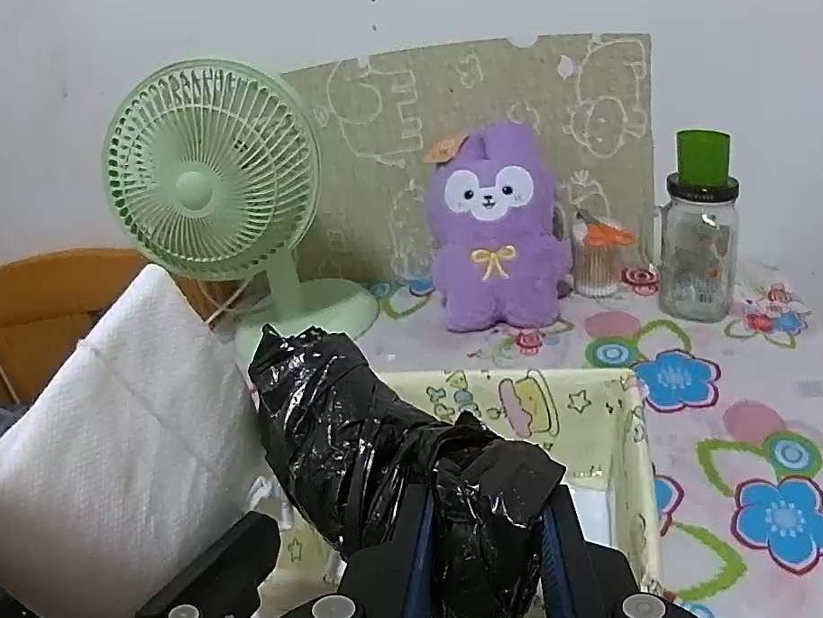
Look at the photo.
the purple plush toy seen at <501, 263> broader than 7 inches No.
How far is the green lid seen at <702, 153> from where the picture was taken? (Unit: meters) 0.452
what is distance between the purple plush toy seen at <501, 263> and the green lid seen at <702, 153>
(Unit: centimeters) 22.0
